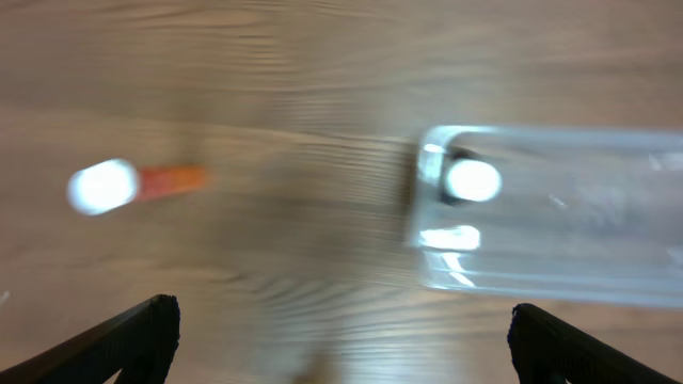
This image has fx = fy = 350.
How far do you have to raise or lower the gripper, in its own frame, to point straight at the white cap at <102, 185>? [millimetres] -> Move 31mm down.
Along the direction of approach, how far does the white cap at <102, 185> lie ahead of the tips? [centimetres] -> Roughly 15.2cm ahead of the tips.
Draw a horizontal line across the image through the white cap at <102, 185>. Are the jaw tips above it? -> No.
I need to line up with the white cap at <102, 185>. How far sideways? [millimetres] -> Estimate: 172mm to the left.
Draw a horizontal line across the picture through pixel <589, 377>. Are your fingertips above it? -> Yes.
